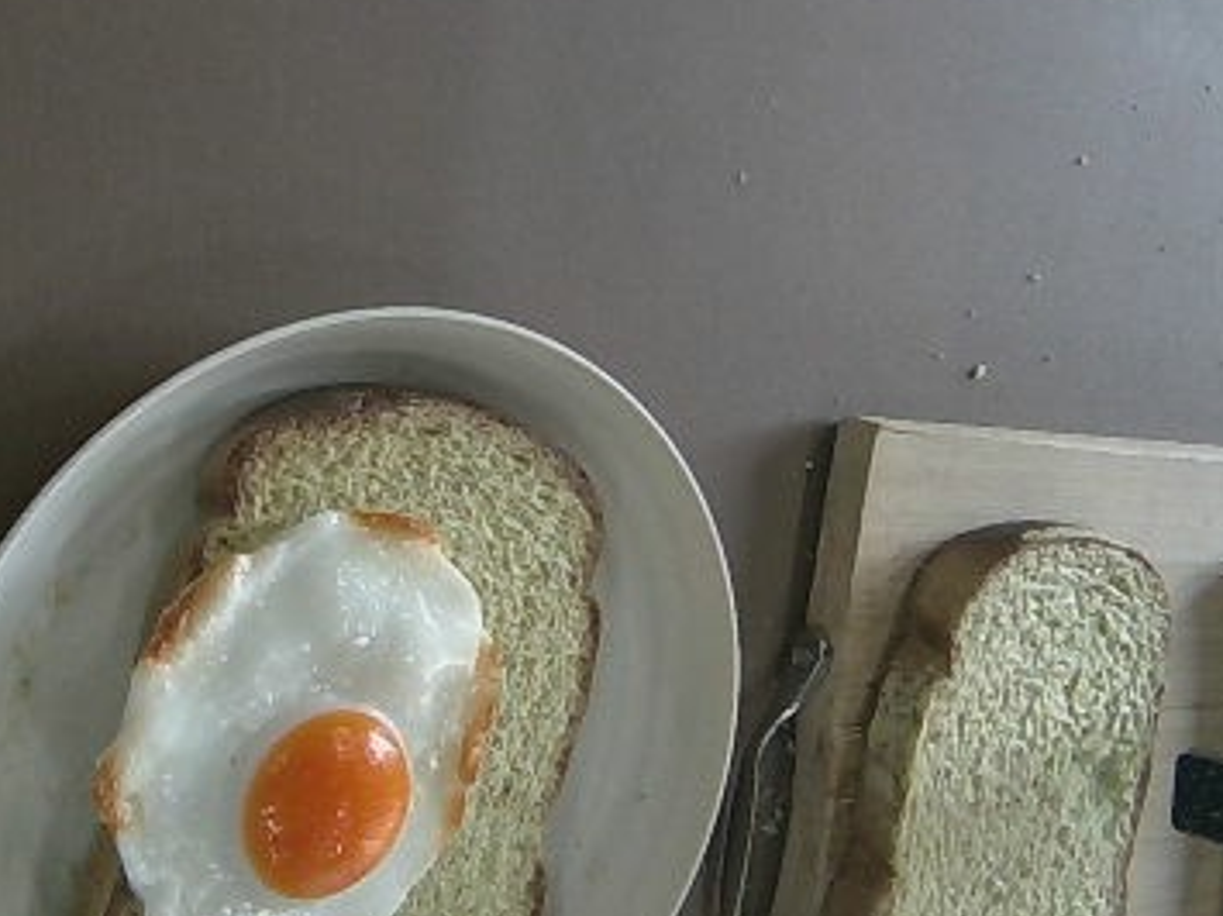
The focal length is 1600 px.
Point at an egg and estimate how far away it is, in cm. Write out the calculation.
Pixel: (291, 766)
Opposite edges: (114, 837), (493, 654)
Size in the image = sqrt((493 - 114)**2 + (837 - 654)**2) = 421 px
Real size ~ 8.9 cm
Distance from the camera = focal length * real size / size in the image = 1600 * 8.9 / 421 = 33.8 cm
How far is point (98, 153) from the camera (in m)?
0.33
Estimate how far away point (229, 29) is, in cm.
34.3
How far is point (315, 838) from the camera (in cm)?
33.4
